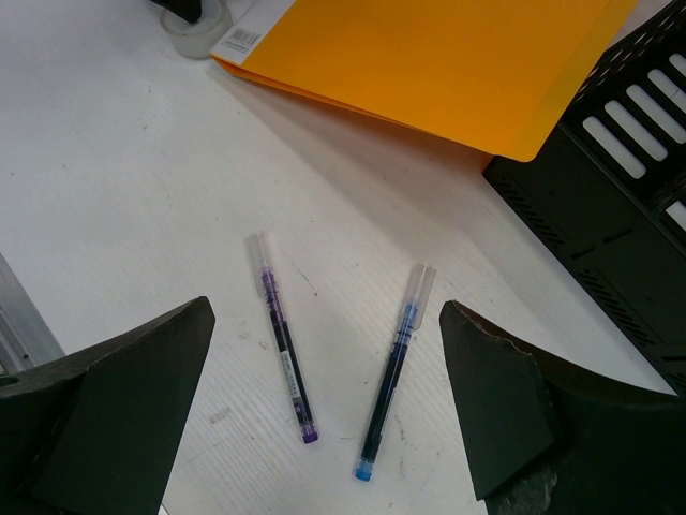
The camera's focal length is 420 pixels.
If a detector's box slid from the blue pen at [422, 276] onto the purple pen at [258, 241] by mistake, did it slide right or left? left
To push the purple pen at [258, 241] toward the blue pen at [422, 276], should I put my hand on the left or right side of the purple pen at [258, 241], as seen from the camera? left
